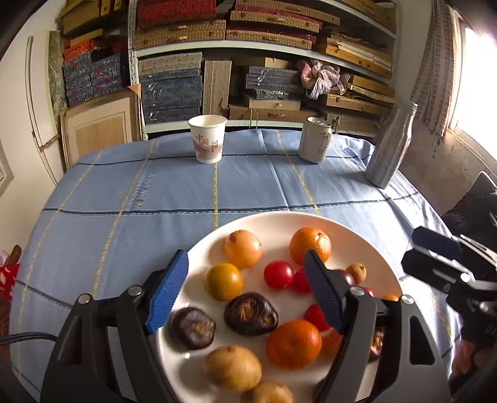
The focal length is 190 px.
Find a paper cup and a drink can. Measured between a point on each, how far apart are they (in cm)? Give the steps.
Paper cup: at (207, 138), depth ≈ 32.8 cm
Drink can: at (315, 139), depth ≈ 35.9 cm
Gap in the image plane ≈ 21.3 cm
Depth gap = 35.9 - 32.8 = 3.1 cm
Total distance = √(gap in the image plane² + depth gap²) = √(21.3² + 3.1²) = 21.5 cm
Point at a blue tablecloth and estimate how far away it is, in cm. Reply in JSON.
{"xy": [155, 192], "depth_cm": 29.7}
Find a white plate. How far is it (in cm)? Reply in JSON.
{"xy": [273, 223], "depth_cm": 22.4}
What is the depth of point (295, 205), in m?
0.294
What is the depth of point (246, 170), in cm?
35.9
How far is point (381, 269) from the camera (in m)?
0.179
